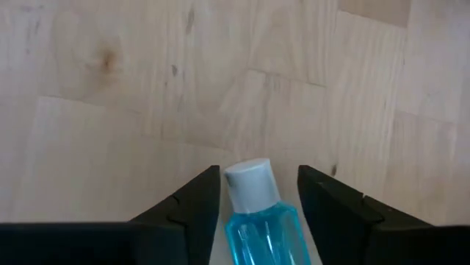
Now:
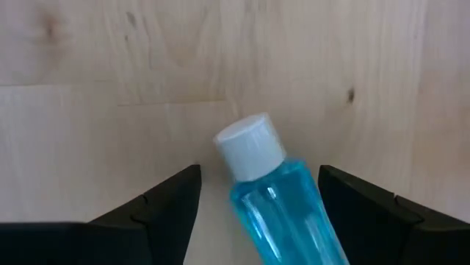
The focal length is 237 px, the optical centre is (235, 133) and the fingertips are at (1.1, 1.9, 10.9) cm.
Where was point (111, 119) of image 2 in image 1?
[132, 144]
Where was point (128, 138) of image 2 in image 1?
[143, 163]
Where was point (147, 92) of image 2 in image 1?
[169, 129]
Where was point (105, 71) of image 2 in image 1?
[140, 104]
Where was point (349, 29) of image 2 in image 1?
[338, 118]
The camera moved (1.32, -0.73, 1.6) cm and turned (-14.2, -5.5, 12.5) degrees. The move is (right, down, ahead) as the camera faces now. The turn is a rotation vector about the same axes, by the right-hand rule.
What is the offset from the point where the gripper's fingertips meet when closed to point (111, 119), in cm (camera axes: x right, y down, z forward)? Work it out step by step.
Match in image 1: (132, 144)
Lens distortion: small
With the camera's turn undone = (132, 144) rotated by (14.2, 5.5, -12.5) degrees = (156, 105)
Disparity in x = 156 − 111 = 45 px
Pixels from centre = 156 − 235 = -79 px
Depth = (focal length × move right − pixels from centre × move ahead) ÷ disparity = (237 × 1.32 − (-79) × 1.6) ÷ 45 = (312.84 − (-126.4)) ÷ 45 = 439.24 ÷ 45 = 9.8 cm
Right of the camera = (x − centre x) × depth ÷ focal length = (111 − 235) × 9.8 ÷ 237 = -5.1 cm
Down from the camera = (y − centre y) × depth ÷ focal length = (119 − 133) × 9.8 ÷ 237 = -0.6 cm
From the fingertips = (right, down, depth) − fingertips = (-5.1, -0.6, 9.8) − (1.1, 1.9, 10.9) = (-6.2, -2.5, -1.1) cm
Would closing now pinch that exact spot? no
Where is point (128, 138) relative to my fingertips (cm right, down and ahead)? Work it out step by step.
Match in image 1: (143, 163)
Lens distortion: small
With the camera's turn undone = (143, 163) rotated by (14.2, 5.5, -12.5) degrees = (171, 120)
Disparity in x = 171 − 128 = 43 px
Pixels from centre = 171 − 235 = -64 px
Depth = (focal length × move right − pixels from centre × move ahead) ÷ disparity = (237 × 1.32 − (-64) × 1.6) ÷ 43 = (312.84 − (-102.4)) ÷ 43 = 415.24 ÷ 43 = 9.7 cm
Right of the camera = (x − centre x) × depth ÷ focal length = (128 − 235) × 9.7 ÷ 237 = -4.4 cm
Down from the camera = (y − centre y) × depth ÷ focal length = (138 − 133) × 9.7 ÷ 237 = 0.2 cm
From the fingertips = (right, down, depth) − fingertips = (-4.4, 0.2, 9.7) − (1.1, 1.9, 10.9) = (-5.5, -1.7, -1.2) cm
Would closing now pinch that exact spot? no
